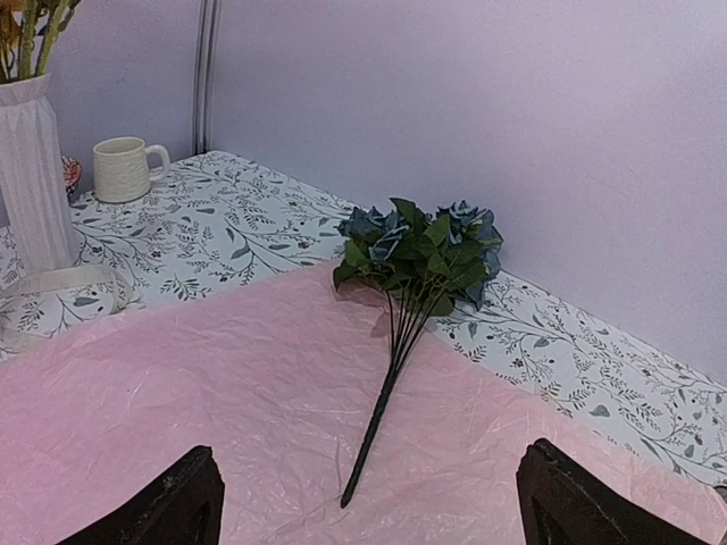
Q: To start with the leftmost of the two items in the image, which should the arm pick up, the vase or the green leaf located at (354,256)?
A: The vase
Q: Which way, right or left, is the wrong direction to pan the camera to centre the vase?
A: Right
